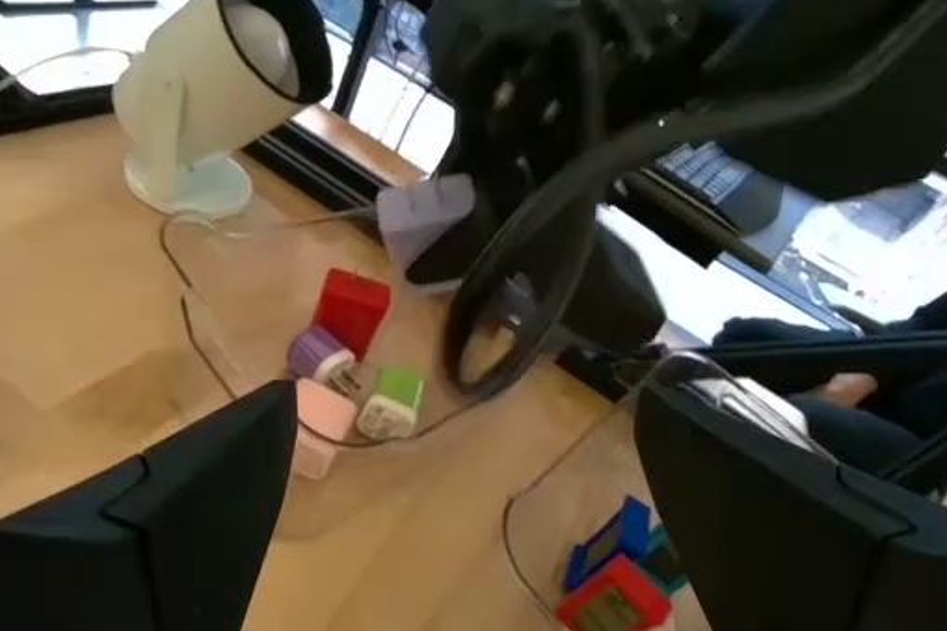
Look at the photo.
Q: can u tell if the block at x=324, y=408 is left or right of gripper
A: left
Q: Tool tip moves 40 cm along its heading. Still short of the block at x=324, y=408 afterwards?
A: No.
